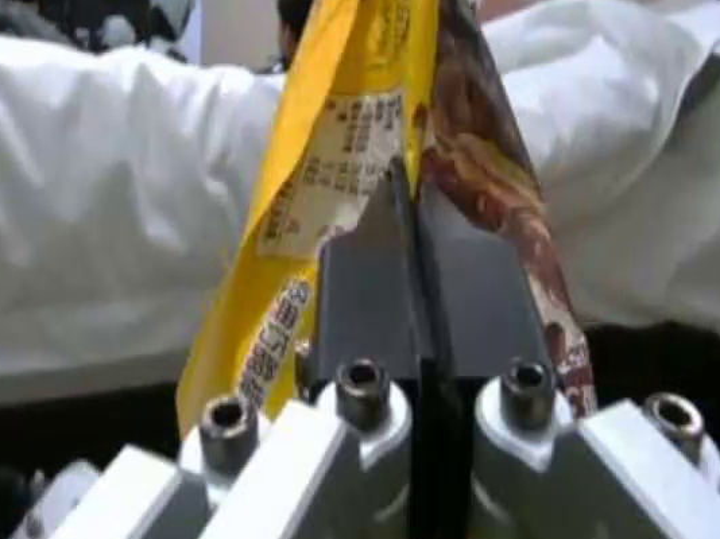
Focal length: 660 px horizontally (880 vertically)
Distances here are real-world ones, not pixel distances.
The distance from pixel [537, 68] to pixel [109, 78] is 68.5 cm.
When pixel [135, 376] and pixel [537, 68] are compared by distance to the camera, the closer is pixel [135, 376].
Pixel [364, 142] is at a depth of 15.4 cm.
A straight line from pixel [364, 142] to pixel [11, 315] would be 46.9 cm long.
By my estimate, pixel [109, 78] is 57.3 cm from the camera.
Pixel [224, 125] and pixel [709, 298] differ in depth, and the closer of them is pixel [224, 125].
